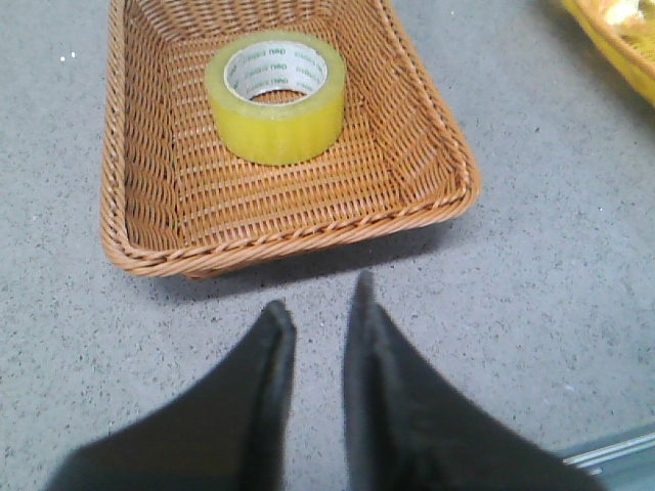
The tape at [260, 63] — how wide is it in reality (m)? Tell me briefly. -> That'd be about 0.102 m.
